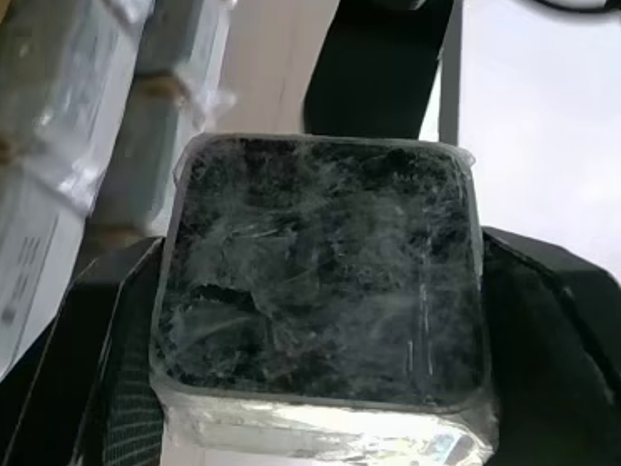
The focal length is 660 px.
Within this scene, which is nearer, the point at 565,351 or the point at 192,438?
the point at 565,351

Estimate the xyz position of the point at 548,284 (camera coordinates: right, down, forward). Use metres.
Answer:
(0.026, 0.006, 0.076)

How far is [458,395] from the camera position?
80 millimetres

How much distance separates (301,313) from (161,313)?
1.8 cm

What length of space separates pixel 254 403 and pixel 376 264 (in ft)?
0.08

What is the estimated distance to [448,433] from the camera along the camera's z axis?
0.272 ft

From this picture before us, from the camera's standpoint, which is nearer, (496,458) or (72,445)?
(72,445)

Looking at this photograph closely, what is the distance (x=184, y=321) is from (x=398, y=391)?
1.08 inches

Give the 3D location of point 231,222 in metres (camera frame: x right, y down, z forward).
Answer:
(-0.011, -0.001, 0.090)

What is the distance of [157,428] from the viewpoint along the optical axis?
8.6 cm

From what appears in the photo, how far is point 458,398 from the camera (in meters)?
0.08

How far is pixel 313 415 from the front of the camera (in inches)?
3.18

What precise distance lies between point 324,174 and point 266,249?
14 mm

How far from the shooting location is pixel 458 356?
8.2cm

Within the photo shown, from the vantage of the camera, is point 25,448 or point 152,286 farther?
point 152,286

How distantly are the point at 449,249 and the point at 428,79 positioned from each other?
5.7 centimetres

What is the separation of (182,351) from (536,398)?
0.04 metres

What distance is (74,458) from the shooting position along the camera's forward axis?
0.06m

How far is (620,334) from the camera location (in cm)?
6.9

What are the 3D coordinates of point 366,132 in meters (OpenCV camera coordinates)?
(0.011, -0.020, 0.133)

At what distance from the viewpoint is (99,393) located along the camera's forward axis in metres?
0.06
